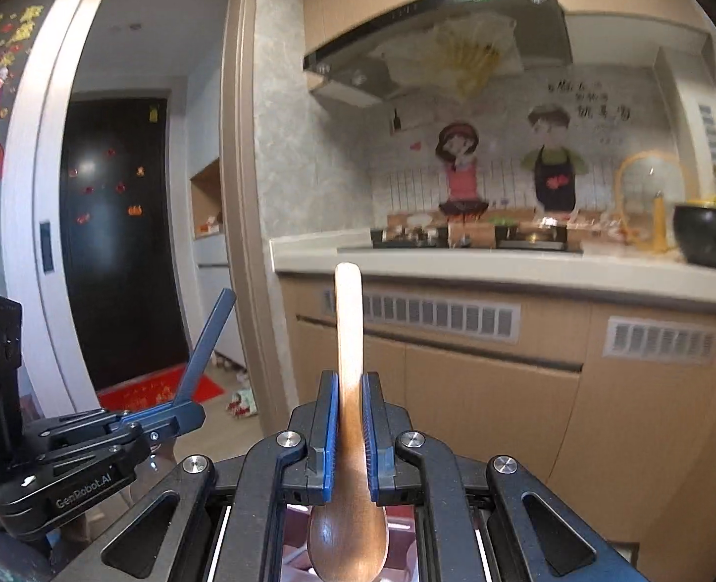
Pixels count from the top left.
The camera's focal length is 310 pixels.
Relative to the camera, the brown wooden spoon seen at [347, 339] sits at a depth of 13 cm.
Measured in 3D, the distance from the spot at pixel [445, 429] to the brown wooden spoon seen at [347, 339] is 73 cm.
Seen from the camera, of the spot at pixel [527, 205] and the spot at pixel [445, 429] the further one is the spot at pixel [527, 205].
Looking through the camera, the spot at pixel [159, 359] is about 196 cm away.
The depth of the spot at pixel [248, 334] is 105 cm.
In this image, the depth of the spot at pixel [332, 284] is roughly 90 cm.
